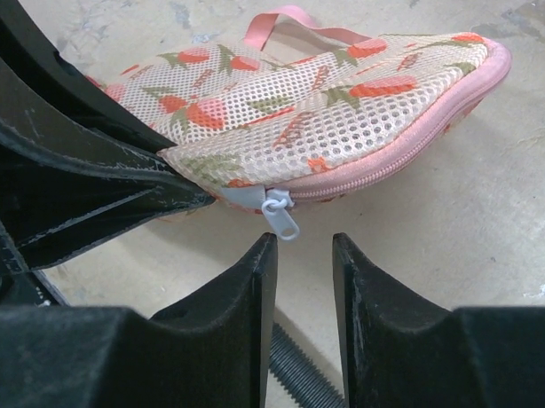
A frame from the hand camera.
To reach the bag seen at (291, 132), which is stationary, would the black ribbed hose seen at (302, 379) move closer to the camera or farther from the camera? closer
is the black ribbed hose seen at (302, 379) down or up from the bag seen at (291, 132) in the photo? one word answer down
